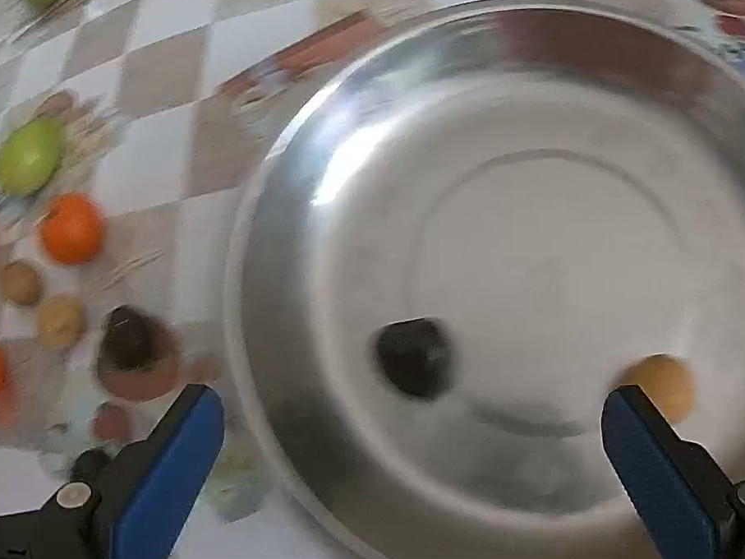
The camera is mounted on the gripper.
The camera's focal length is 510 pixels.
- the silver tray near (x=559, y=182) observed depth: 19.9 centimeters.
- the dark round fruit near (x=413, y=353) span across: 2.4 centimeters.
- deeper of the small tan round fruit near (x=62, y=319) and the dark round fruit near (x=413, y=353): The small tan round fruit.
